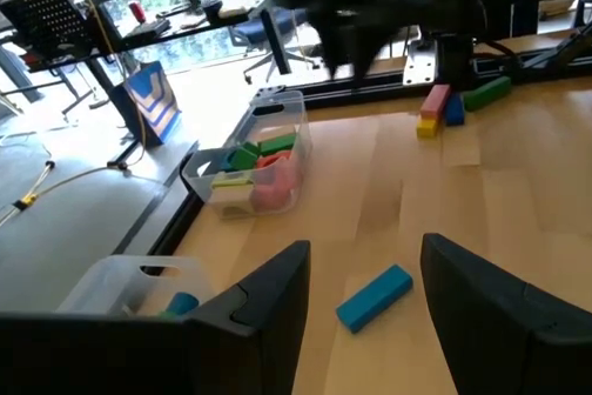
How far off is the blue block from whoever took this picture? 354mm
Measure the width of the blue block from the image. 27mm
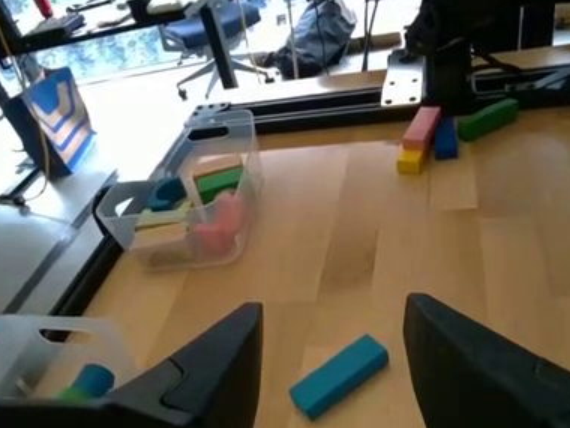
How far off is the blue block from whoever took this picture? 352mm
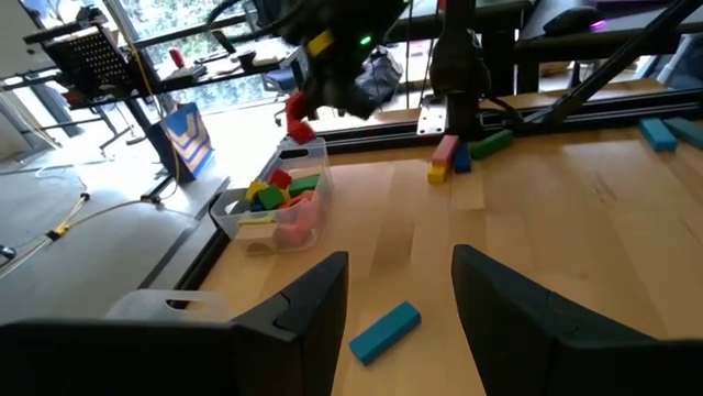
How far off is the blue block from whoever took this picture? 356mm
